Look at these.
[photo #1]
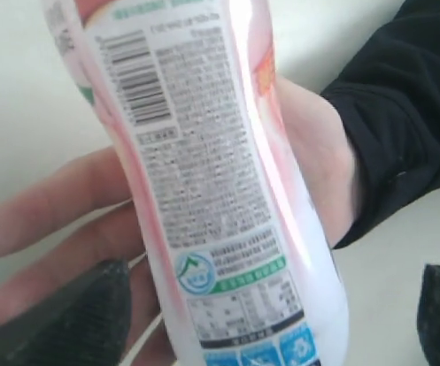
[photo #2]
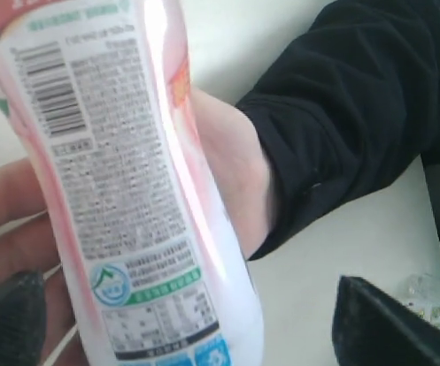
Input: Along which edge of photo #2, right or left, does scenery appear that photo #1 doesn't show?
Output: Right.
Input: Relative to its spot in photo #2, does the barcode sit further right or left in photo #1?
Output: Right.
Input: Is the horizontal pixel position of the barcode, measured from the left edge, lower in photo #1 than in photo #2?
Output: No.
